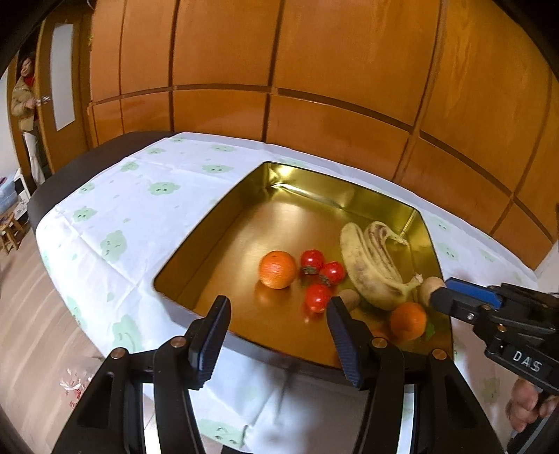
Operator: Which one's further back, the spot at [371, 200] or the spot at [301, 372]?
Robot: The spot at [371, 200].
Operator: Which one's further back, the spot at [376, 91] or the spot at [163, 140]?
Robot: The spot at [163, 140].
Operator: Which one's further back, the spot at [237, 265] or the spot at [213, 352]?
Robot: The spot at [237, 265].
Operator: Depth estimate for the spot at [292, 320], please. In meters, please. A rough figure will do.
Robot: 0.20m.
